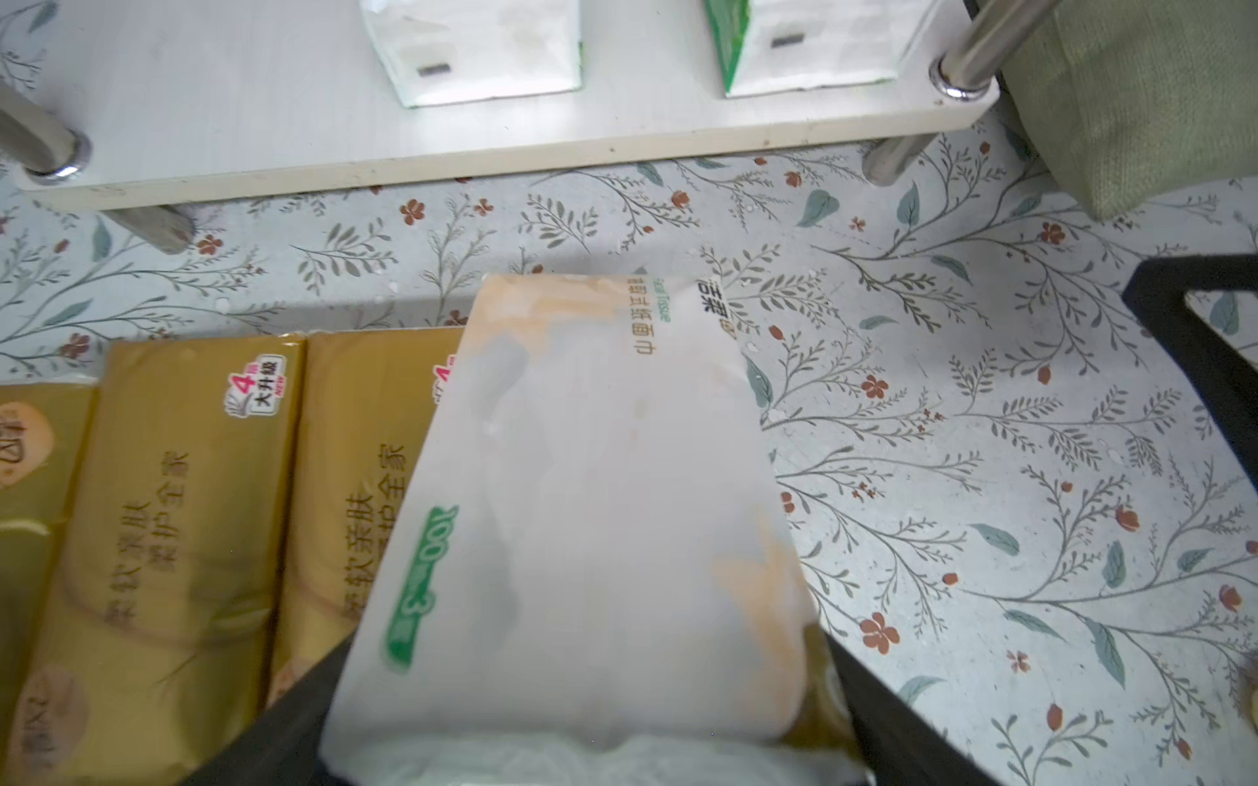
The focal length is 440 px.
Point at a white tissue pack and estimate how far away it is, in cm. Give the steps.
Location: (456, 50)
Endpoints: (377, 53), (580, 53)
Size in the image = 580 - 377 = 203 px
Real size ~ 9.1 cm
Distance from the camera = focal length * real size / size in the image = 440 * 9.1 / 203 = 19.7 cm
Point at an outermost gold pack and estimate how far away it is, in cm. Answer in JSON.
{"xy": [141, 692], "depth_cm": 14.7}
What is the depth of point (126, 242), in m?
0.274
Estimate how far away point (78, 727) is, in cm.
14.5
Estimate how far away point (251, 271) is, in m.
0.269
